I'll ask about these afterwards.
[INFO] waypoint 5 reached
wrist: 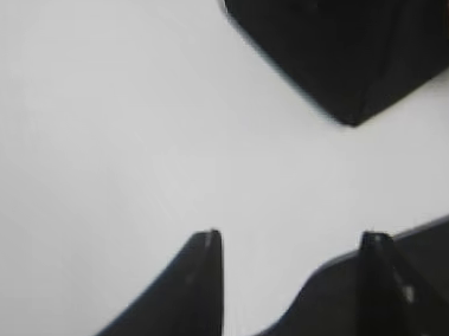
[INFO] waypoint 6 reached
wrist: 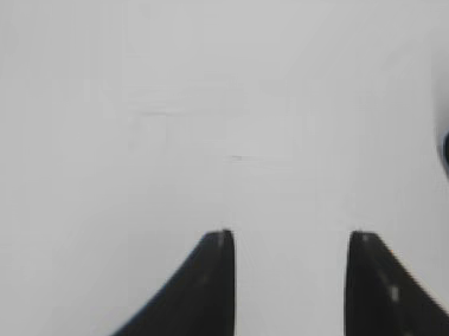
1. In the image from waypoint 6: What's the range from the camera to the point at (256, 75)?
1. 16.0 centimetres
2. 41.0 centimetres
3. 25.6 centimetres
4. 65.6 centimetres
2
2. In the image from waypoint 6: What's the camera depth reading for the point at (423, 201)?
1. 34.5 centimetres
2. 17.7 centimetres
1
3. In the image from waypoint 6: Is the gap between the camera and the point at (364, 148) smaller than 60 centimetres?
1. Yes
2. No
1
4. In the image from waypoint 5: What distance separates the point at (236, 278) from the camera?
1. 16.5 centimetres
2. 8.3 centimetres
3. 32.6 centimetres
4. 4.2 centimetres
3
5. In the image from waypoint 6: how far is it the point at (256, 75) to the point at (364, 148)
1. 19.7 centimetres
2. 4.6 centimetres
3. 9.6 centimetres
3
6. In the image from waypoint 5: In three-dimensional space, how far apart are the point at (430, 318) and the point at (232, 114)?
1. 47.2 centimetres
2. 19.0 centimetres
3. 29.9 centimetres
3
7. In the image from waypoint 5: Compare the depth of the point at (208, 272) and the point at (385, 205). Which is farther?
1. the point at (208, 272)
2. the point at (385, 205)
2
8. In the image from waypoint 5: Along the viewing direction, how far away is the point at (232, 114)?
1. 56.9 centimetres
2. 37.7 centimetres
2
